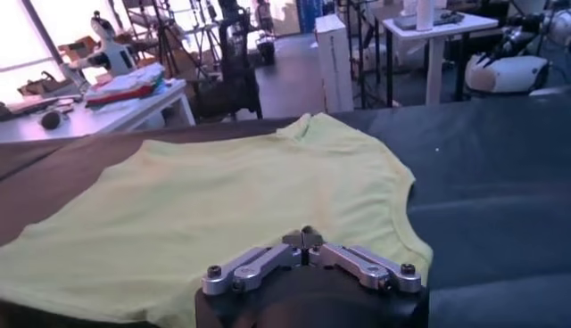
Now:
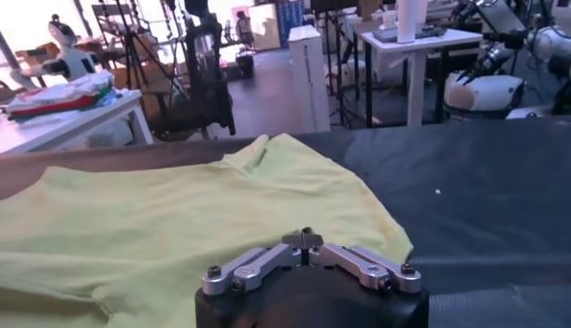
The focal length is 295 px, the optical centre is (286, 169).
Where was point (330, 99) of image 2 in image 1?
[353, 84]
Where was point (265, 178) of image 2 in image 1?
[311, 144]
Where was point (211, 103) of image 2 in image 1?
[241, 90]
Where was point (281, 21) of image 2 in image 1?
[301, 6]
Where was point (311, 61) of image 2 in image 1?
[337, 51]
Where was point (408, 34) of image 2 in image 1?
[426, 22]
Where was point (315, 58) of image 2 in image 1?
[340, 47]
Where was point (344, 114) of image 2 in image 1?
[366, 98]
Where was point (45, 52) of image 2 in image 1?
[83, 45]
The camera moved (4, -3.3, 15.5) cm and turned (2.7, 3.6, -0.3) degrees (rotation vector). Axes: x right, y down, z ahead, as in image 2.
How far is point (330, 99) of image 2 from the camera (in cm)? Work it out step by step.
Same point in image 1: (353, 84)
Lens distortion: small
Corrected for the turn = (353, 84) rotated by (-2.7, -3.6, 0.3) degrees = (333, 100)
Parallax in x = 333 - 330 = 3 px, too small to triangulate
Depth by eye ≈ 329.0 cm
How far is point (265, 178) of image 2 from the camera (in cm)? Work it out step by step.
Same point in image 1: (311, 144)
Lens distortion: small
Corrected for the turn = (311, 144) rotated by (-2.7, -3.6, 0.3) degrees = (292, 158)
Parallax in x = 292 - 265 = 27 px
Pixels from centre = 292 - 286 = 6 px
Depth = (focal length * move right - pixels from centre * move ahead) / parallax = (295 * 4 - 6 * 15.5) / 27 = (1180 - 93) / 27 = 1087 / 27 = 40.3 cm
